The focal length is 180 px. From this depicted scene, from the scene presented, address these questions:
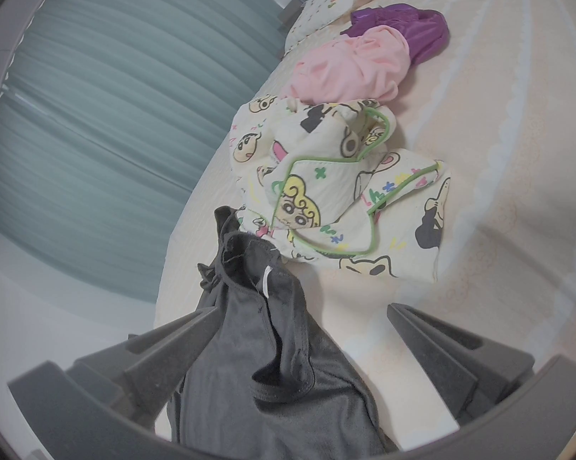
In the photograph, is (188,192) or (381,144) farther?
(188,192)

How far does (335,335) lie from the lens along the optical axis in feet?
0.419

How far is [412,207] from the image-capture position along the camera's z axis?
106 millimetres

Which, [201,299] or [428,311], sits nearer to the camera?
[428,311]

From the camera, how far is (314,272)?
164mm

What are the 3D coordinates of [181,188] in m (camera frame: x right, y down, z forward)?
(-0.920, -0.349, 1.437)

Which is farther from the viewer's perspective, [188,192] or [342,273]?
[188,192]

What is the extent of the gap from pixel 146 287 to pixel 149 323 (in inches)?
17.37

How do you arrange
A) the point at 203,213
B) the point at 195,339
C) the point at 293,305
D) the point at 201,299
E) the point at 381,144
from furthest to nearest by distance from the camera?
the point at 203,213 → the point at 201,299 → the point at 293,305 → the point at 381,144 → the point at 195,339

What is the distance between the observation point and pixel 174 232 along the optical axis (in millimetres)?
1152

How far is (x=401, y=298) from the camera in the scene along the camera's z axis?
0.102 metres

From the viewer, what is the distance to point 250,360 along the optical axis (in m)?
0.171

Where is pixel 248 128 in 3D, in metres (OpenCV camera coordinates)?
(-0.052, -0.129, 0.215)

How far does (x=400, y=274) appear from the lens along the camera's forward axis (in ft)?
0.339

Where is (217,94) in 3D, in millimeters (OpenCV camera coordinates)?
(-553, -1016, 1134)

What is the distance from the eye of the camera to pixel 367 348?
0.106 meters

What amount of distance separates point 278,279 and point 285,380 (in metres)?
0.086

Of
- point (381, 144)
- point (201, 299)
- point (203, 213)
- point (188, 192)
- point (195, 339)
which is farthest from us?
point (188, 192)

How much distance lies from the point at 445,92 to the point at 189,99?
5.133 ft

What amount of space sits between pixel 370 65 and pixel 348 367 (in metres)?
0.231

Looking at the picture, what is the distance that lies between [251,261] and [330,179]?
0.427 ft

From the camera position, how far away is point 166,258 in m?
1.090

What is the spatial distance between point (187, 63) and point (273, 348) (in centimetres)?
166.9
